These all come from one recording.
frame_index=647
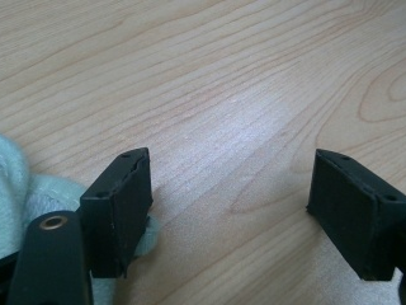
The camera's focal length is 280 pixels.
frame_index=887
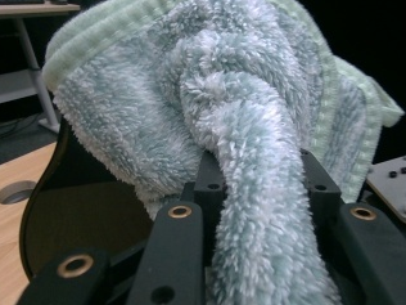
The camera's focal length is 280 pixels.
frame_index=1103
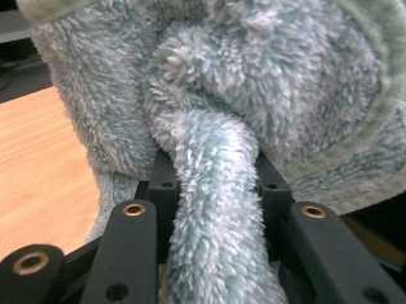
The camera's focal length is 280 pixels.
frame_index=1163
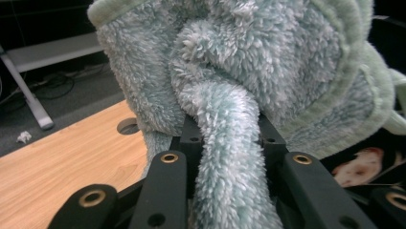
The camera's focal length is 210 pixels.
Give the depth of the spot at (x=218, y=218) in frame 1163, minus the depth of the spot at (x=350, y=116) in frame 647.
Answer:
-6.4 cm
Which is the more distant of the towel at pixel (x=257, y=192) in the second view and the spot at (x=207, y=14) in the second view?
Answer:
The spot at (x=207, y=14) in the second view
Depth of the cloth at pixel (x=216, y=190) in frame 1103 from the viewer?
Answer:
7.6 cm
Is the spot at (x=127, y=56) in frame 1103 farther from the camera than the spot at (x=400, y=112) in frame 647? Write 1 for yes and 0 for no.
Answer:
0
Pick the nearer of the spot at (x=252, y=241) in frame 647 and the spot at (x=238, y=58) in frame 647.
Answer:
The spot at (x=252, y=241) in frame 647
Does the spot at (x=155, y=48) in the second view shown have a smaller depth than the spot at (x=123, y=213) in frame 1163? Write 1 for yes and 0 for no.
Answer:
0
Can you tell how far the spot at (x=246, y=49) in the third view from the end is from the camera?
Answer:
9.3 cm
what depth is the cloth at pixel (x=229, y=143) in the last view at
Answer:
7.6 cm
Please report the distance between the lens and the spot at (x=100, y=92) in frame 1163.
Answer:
160.2 cm
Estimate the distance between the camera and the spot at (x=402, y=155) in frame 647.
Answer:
11.6 cm
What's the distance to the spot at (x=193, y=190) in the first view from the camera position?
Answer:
10.9 cm
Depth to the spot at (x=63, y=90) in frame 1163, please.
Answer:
160.3 cm
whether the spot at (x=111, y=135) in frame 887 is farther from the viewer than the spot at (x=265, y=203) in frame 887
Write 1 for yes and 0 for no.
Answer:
1
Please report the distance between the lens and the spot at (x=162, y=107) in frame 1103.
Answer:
9.5 cm
